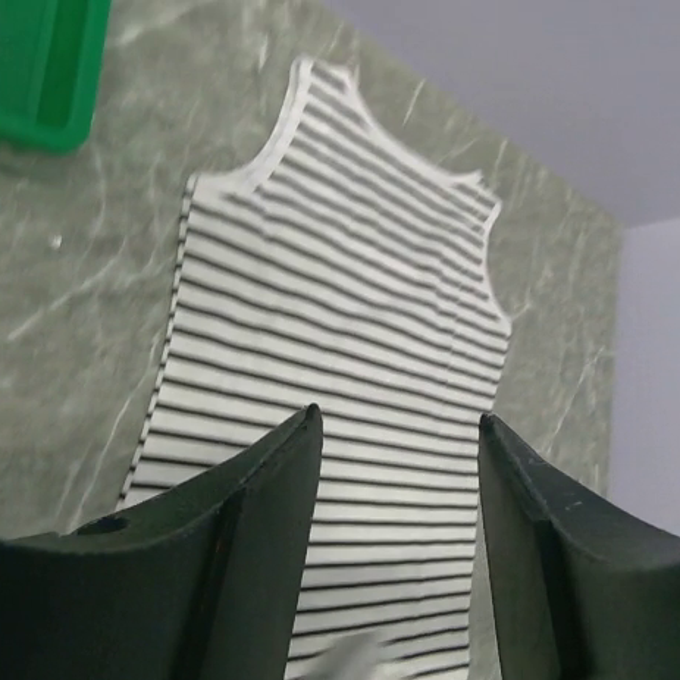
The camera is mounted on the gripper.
Q1. Does the green tray at (31, 72) have to shift right or left so it's in the horizontal middle of the photo?
A1. right

Q2. The striped cloth at (331, 287) doesn't move, so does the green tray at (31, 72) have to travel farther from the camera or closer to the camera to get to it?
A2. farther

Q3. When the green tray at (31, 72) is moved to the striped cloth at (331, 287), does it go right or left in the photo?
A3. right

Q4. can you tell me if the striped cloth at (331, 287) is down or up from the green tray at (31, 72) in the picture?
A4. down

